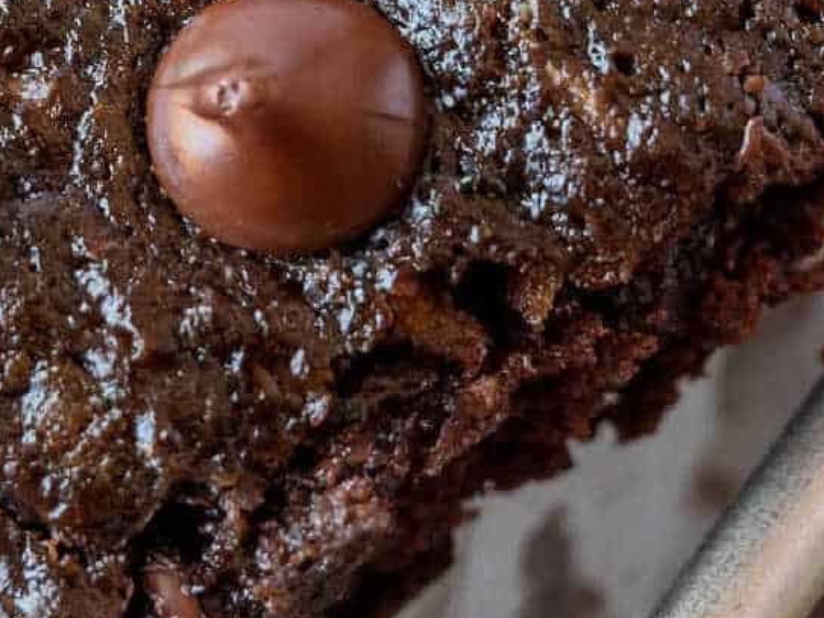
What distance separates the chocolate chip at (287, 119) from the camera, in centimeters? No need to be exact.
16 cm
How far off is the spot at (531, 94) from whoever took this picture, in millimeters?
159 mm
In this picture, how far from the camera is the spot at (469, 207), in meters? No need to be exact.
0.16 m
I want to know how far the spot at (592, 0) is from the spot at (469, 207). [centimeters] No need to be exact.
1 cm
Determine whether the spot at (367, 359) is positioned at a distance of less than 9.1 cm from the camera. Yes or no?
No
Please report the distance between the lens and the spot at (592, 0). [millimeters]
160 mm
